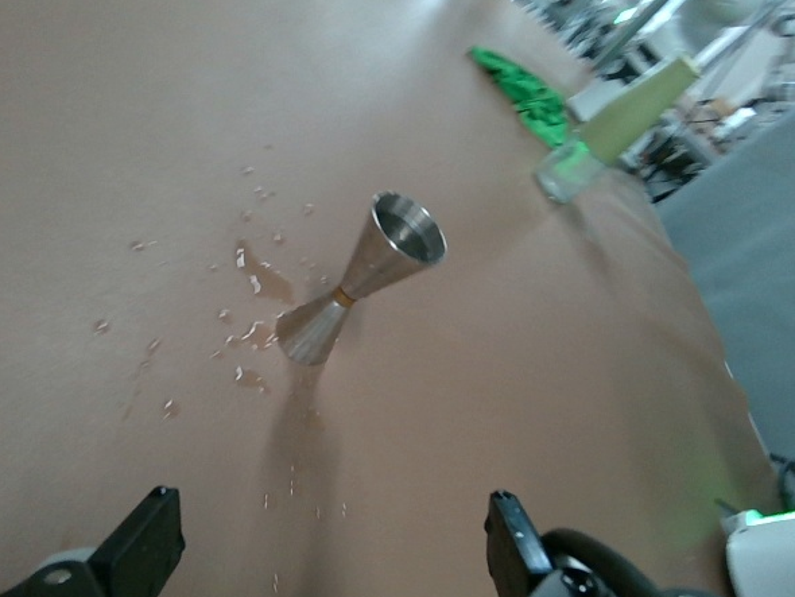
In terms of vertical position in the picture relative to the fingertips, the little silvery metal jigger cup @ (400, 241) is further up.
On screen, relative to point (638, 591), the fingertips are higher.
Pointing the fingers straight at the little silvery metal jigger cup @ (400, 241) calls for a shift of 3 centimeters right and 9 centimeters up.
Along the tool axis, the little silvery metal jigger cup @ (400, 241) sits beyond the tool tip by 13 centimeters.
